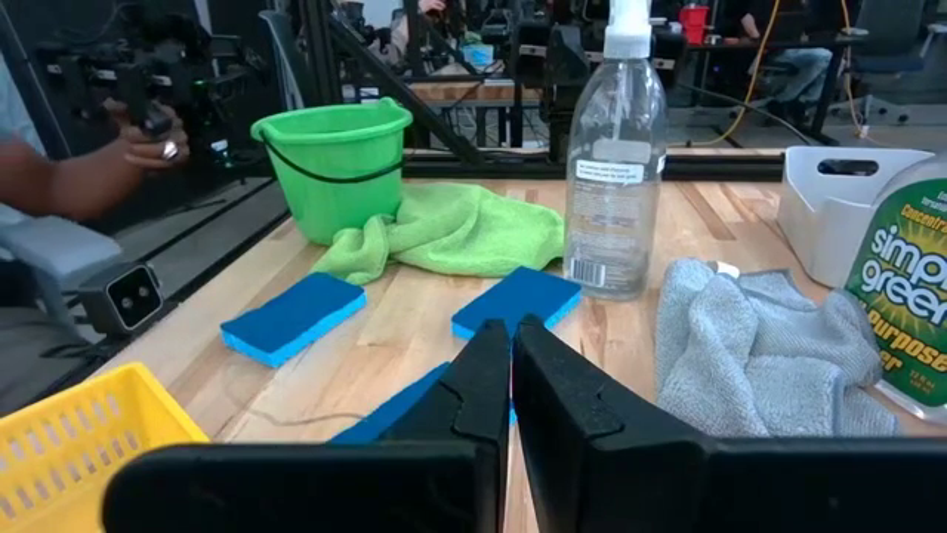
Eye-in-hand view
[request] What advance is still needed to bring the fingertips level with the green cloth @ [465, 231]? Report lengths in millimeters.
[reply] 401 millimeters
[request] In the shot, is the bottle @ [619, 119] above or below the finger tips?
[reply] above
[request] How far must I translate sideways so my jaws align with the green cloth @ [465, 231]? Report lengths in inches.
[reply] left: 0.7 inches
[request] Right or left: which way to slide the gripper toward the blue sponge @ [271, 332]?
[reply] left
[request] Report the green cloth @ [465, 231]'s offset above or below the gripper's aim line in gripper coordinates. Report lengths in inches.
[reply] down: 3.8 inches
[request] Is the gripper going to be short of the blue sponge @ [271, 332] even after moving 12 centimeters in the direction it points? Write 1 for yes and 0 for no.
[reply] 1
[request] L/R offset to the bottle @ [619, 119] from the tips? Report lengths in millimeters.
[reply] right: 98 millimeters
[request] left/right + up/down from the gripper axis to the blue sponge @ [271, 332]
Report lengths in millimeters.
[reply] left: 168 millimeters, down: 127 millimeters
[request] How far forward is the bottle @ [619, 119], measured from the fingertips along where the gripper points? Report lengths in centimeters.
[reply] 27.5 centimeters
